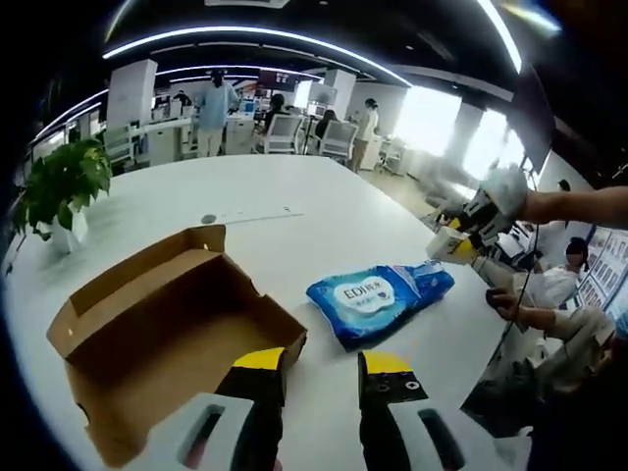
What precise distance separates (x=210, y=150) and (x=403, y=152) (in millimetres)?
3502

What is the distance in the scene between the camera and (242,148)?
2.445m

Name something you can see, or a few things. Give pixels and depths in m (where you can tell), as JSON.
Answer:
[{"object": "seated person", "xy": [564, 294]}, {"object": "white table", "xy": [295, 196], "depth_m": 0.618}, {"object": "potted plant", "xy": [65, 185]}, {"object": "open brown shoe box", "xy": [168, 313], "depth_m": 0.209}, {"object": "blue wet wipes pack", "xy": [378, 296], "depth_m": 0.321}]

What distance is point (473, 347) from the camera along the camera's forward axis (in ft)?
1.043

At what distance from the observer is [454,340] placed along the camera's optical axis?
327mm

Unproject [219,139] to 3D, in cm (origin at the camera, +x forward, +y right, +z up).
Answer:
(207.5, -132.4, 147.3)

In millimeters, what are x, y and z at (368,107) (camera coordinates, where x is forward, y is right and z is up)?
(2544, 694, 2301)

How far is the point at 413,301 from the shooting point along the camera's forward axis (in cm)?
33.1

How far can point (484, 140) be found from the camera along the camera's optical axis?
101.64 inches

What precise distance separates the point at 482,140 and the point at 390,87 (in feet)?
8.399

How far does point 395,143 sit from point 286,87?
2435mm

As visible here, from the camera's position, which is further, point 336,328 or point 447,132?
point 447,132

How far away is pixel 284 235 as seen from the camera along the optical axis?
1.512ft

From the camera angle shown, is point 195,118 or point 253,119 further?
point 253,119

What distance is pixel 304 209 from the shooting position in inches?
22.29

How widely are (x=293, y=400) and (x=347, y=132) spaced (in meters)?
2.897

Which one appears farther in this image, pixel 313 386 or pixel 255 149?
pixel 255 149

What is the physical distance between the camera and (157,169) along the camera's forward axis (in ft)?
2.047
